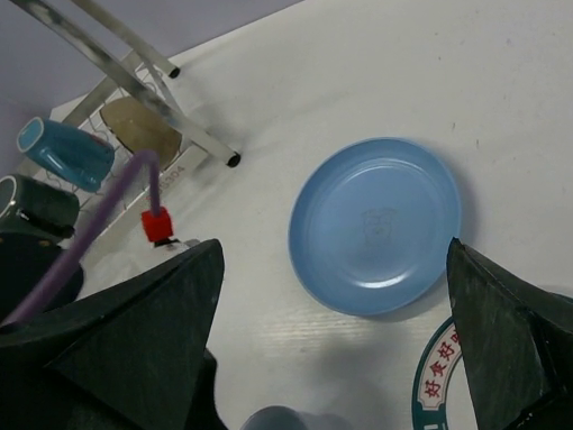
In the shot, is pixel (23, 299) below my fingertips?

yes

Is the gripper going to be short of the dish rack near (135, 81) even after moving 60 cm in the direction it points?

no

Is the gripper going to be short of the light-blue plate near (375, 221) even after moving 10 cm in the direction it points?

yes

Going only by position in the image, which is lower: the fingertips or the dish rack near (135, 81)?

the fingertips

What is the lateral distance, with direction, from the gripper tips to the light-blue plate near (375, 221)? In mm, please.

right 34 mm

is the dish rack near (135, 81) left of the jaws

yes

